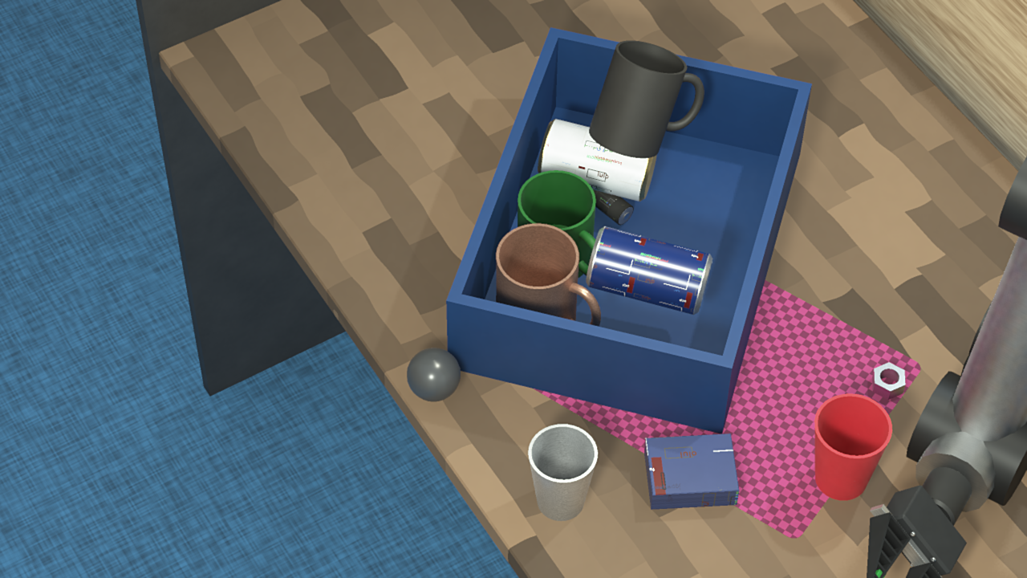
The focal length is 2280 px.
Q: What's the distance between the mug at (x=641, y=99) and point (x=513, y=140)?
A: ~0.5 ft
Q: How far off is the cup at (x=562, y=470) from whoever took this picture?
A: ~7.7 ft
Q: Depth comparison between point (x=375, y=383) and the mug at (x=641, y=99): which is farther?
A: point (x=375, y=383)
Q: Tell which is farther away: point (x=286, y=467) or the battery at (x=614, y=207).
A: point (x=286, y=467)
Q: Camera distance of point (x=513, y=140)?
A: ~8.1 ft
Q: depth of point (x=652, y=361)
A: ~7.6 ft
